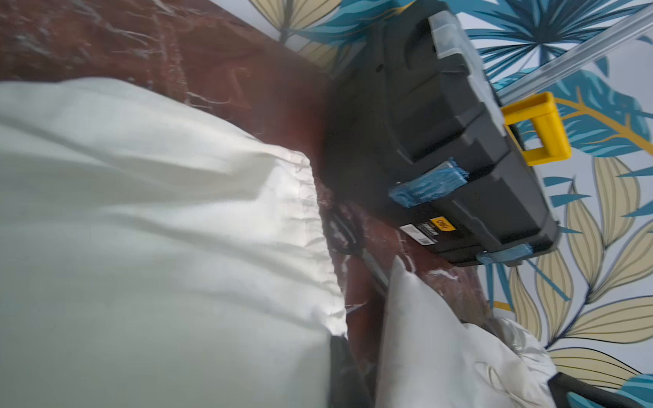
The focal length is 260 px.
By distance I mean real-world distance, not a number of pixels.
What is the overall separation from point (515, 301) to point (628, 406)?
47.9cm

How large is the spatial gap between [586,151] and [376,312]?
0.59 meters

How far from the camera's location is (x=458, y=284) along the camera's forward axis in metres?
0.54

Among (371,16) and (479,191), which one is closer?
(479,191)

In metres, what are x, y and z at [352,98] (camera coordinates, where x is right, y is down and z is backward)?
(0.032, -0.124, -0.324)

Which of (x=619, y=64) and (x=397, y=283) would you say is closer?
(x=397, y=283)

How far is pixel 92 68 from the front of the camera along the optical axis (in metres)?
0.19

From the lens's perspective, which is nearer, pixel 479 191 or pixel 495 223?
pixel 479 191

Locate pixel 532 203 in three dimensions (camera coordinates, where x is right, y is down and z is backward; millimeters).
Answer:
(274, 0, -346)

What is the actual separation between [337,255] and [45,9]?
0.31 meters

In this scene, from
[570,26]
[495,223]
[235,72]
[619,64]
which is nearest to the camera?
[235,72]

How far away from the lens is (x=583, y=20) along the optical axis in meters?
0.48

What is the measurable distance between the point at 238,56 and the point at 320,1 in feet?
0.44

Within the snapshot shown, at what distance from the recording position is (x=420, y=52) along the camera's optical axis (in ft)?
0.88

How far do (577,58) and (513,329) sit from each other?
549mm

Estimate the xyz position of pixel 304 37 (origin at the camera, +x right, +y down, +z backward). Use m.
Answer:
(-0.033, -0.231, -0.379)

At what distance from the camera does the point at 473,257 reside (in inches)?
18.54

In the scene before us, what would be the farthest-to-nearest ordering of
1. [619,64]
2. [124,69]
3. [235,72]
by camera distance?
[619,64], [235,72], [124,69]

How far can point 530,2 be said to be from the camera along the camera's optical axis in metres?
0.42

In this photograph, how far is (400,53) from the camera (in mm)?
282

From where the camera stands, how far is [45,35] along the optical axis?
0.18 m

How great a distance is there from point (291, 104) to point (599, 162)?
2.112 feet

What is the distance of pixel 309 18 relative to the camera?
35.4 centimetres
